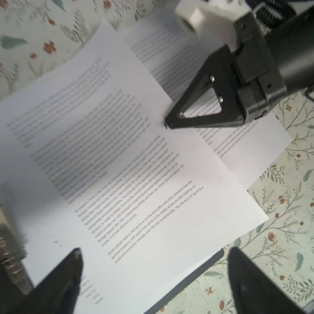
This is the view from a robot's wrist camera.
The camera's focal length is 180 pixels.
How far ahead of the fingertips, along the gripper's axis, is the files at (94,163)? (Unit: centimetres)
13.9 centimetres.

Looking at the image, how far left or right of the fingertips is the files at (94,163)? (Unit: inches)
Left 3.0 inches.

